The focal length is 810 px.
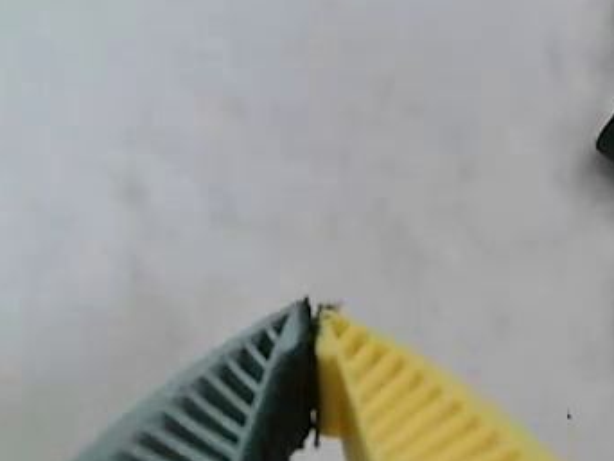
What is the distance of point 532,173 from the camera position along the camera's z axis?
226 millimetres

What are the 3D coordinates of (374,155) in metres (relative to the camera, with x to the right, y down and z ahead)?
(0.020, -0.022, 0.239)

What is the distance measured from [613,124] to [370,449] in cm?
14.1

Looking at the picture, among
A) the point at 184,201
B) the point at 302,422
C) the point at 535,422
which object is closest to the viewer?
the point at 302,422

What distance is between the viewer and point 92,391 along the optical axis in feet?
0.761

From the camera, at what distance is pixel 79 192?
0.259 meters

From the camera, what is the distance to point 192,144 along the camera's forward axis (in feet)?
0.839

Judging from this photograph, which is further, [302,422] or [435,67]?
[435,67]

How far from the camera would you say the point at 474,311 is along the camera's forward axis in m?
0.215

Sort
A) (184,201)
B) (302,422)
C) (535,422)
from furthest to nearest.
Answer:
(184,201) > (535,422) > (302,422)

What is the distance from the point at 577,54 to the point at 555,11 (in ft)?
0.057

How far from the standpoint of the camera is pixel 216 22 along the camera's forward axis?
0.889ft

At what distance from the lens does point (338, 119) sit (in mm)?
246

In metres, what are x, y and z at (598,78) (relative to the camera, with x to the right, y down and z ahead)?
(0.086, -0.045, 0.232)

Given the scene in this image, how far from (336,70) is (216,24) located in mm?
48

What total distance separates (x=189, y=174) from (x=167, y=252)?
2.5 cm

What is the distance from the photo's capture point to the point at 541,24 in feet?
0.797

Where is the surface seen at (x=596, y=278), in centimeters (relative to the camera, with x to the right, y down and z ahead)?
(7.7, 1.3, 21.2)

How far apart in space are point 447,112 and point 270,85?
5.8cm

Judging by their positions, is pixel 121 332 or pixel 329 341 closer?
pixel 329 341

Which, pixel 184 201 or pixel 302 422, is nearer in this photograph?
pixel 302 422

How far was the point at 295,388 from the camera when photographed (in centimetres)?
11.8

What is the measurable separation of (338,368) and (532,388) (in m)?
0.104
